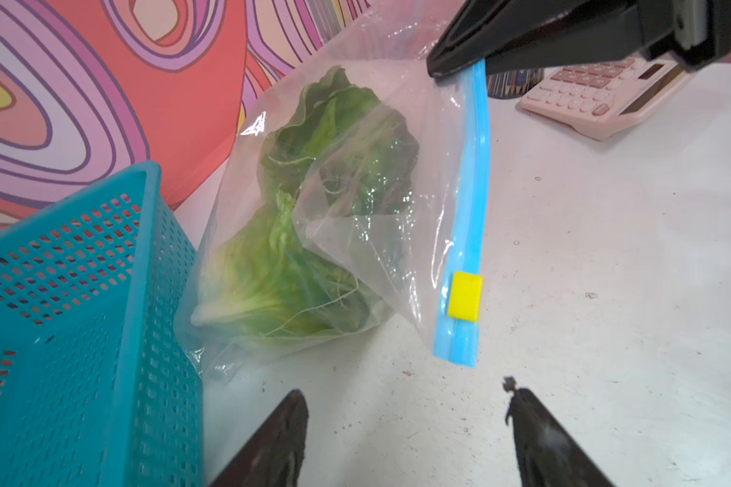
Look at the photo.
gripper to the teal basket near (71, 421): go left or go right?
Left.
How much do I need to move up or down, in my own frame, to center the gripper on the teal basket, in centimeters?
Down by 19.8cm.
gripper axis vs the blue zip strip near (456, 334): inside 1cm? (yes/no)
No.
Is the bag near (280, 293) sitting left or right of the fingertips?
Left.
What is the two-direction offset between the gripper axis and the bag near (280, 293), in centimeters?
Left by 8.1cm; down by 4.3cm.
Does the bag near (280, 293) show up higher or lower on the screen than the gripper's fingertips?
Higher.
